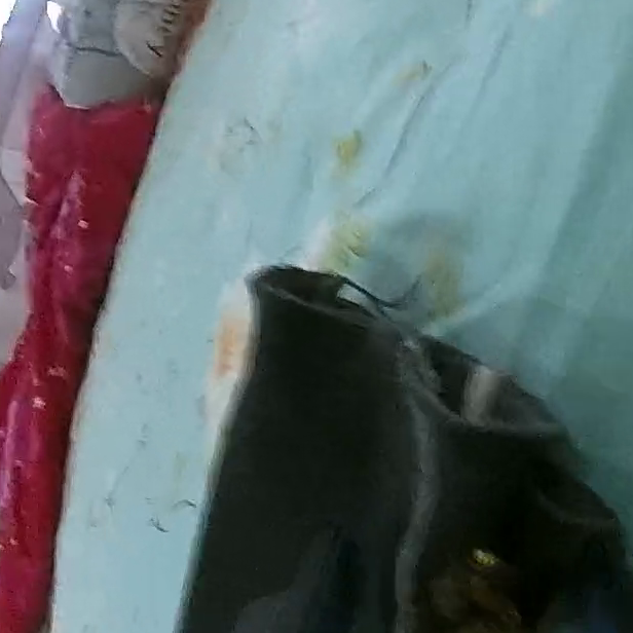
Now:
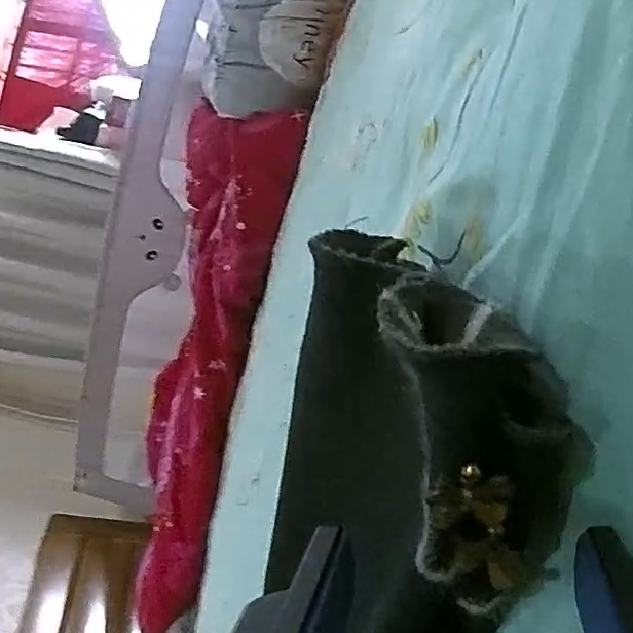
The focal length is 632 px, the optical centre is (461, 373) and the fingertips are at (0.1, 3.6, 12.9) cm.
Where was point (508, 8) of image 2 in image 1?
[463, 19]
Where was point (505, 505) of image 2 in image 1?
[516, 589]
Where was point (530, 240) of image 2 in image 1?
[538, 303]
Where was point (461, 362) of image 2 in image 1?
[499, 439]
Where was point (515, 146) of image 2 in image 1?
[505, 190]
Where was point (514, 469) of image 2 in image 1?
[540, 553]
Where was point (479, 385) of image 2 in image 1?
[506, 462]
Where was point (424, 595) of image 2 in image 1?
out of view
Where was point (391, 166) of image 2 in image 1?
[288, 178]
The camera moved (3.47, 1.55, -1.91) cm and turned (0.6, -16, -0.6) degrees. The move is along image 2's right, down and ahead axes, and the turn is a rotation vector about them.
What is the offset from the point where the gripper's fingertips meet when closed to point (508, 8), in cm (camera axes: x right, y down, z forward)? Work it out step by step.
Same point in image 1: (463, 19)
Lens distortion: significant, but it mostly cancels in the depth
Without the rotation = (463, 19) rotated by (-0.6, 16, 0.6) degrees = (648, 14)
Disparity in x = 648 - 508 = 140 px
Pixels from centre = 648 - 461 = 187 px
Depth = (focal length * move right - pixels from centre * move ahead) / disparity = (632 * 3.47 - 187 * (-1.91)) / 140 = (2193.04 - (-357.17)) / 140 = 2550.21 / 140 = 18.2 cm
Right of the camera ~ 1.5 cm
Down from the camera ~ -12.0 cm
Offset = (right, down, depth) - fingertips = (1.5, -12.0, 18.2) - (0.1, 3.6, 12.9) = (1.4, -15.6, 5.3) cm
Between the fingers? no
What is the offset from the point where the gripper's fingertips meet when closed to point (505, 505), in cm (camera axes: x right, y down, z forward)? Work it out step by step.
Same point in image 1: (516, 589)
Lens distortion: small
Without the rotation = (516, 589) rotated by (-0.6, 16, 0.6) degrees = (701, 613)
Disparity in x = 701 - 505 = 196 px
Pixels from centre = 701 - 461 = 240 px
Depth = (focal length * move right - pixels from centre * move ahead) / disparity = (632 * 3.47 - 240 * (-1.91)) / 196 = (2193.04 - (-458.4)) / 196 = 2651.44 / 196 = 13.5 cm
Right of the camera = (x - centre x) * depth / focal length = (505 - 461) * 13.5 / 632 = 0.9 cm
Down from the camera = (y - centre y) * depth / focal length = (505 - 373) * 13.5 / 632 = 2.8 cm
Offset = (right, down, depth) - fingertips = (0.9, 2.8, 13.5) - (0.1, 3.6, 12.9) = (0.8, -0.8, 0.6) cm
Between the fingers? maybe
